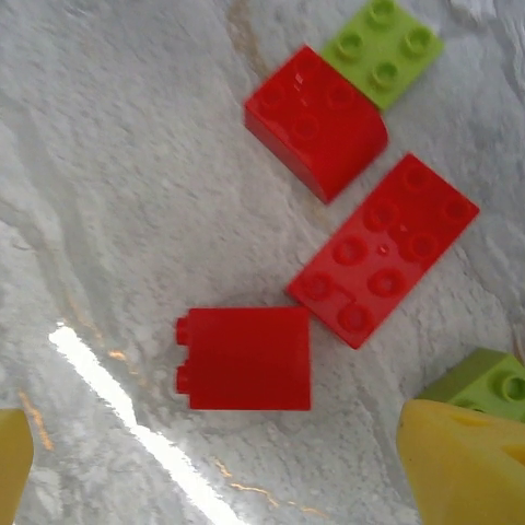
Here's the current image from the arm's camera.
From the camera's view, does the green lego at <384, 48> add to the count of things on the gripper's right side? yes
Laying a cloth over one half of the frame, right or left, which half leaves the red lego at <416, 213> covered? right
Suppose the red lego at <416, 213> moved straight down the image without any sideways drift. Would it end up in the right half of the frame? yes
